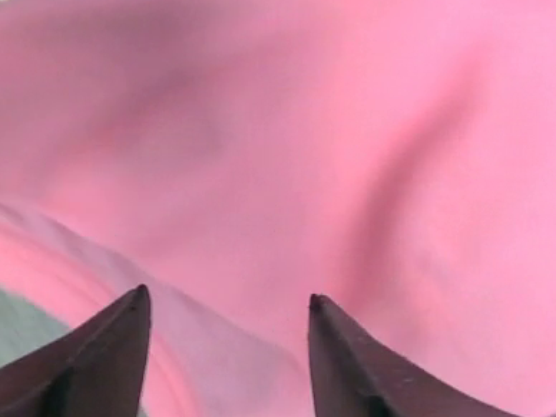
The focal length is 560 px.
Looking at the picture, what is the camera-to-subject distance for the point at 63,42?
0.174 m

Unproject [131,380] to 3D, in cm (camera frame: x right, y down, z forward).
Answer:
(-3.3, 3.9, 12.2)

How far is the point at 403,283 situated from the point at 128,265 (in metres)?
0.124

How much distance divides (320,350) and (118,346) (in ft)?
0.142

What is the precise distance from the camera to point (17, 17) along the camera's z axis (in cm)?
16.8

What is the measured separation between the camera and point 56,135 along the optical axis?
0.183 metres

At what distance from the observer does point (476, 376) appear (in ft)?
0.985

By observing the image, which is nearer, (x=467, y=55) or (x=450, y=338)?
(x=467, y=55)

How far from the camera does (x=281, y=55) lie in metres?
0.198

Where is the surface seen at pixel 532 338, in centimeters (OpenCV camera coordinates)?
(13.6, 7.0, 30.2)

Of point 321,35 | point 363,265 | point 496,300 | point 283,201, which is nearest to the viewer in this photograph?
point 321,35

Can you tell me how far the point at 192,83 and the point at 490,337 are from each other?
0.203 meters

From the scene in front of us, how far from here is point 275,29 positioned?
0.194 meters

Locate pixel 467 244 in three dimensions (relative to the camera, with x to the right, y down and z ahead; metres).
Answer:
(0.087, 0.017, 0.261)

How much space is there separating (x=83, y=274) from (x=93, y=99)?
66 millimetres

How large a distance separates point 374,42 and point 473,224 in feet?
0.324

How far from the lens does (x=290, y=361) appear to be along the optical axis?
0.835 ft

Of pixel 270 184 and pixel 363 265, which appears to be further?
pixel 363 265

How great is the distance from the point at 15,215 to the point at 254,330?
0.108 metres

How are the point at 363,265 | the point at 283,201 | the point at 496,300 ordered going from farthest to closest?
the point at 496,300, the point at 363,265, the point at 283,201

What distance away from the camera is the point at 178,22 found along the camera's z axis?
18.3 centimetres

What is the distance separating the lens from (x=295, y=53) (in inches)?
7.87

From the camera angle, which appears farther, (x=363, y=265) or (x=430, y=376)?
(x=363, y=265)
